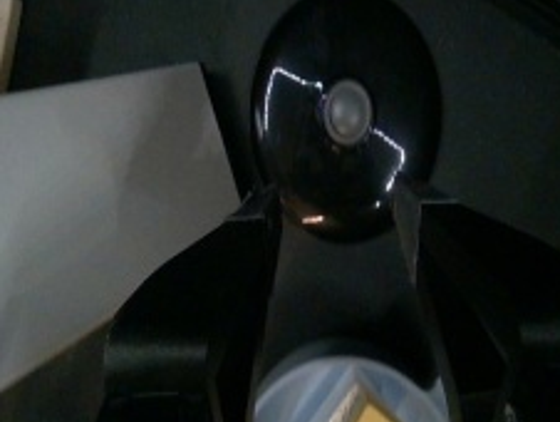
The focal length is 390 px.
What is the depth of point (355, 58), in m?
0.248
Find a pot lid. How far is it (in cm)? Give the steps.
Pixel: (345, 110)
Opposite edges: (253, 112), (439, 112)
Size in pixels = 439 - 253 = 186 px
Physical size: about 12.0 cm
Distance = focal length * physical size / size in pixels = 390 * 12.0 / 186 = 25.2 cm
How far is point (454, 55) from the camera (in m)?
0.256
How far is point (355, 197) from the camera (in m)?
0.248
